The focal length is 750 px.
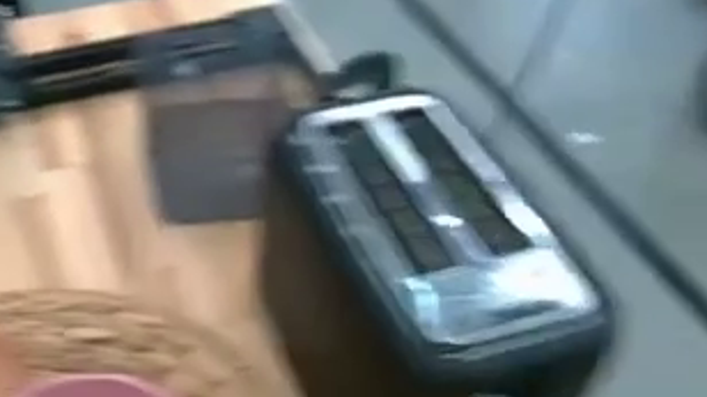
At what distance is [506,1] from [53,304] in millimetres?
2487

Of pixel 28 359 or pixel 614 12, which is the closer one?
pixel 28 359

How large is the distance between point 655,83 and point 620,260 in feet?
2.63

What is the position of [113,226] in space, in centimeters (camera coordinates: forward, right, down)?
(65.0, -21.7, 2.4)

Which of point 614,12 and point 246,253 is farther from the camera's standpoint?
point 614,12

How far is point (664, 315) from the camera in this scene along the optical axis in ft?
6.00

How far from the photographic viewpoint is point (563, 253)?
1.452 ft

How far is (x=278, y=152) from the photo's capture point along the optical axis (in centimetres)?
49.8

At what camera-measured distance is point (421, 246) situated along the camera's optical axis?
0.43m

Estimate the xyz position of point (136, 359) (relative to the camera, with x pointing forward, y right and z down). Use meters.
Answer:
(0.543, -0.165, 0.122)

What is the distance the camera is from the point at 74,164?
0.70 m

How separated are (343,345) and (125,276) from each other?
247mm

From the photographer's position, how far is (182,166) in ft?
2.27

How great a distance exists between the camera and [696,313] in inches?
72.77

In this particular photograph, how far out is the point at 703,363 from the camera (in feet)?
5.72

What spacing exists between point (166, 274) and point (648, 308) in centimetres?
148.1

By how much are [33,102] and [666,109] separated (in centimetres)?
208.2

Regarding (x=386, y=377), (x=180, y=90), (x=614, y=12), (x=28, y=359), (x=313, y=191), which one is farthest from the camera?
(x=614, y=12)

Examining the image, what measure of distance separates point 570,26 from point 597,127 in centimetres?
55.0

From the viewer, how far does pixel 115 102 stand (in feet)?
2.56

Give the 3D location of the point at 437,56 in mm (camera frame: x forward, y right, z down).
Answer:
(2520, 244, -440)

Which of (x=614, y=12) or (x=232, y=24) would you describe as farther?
(x=614, y=12)

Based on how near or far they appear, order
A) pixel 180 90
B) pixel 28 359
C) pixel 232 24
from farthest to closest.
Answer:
pixel 232 24 > pixel 180 90 > pixel 28 359
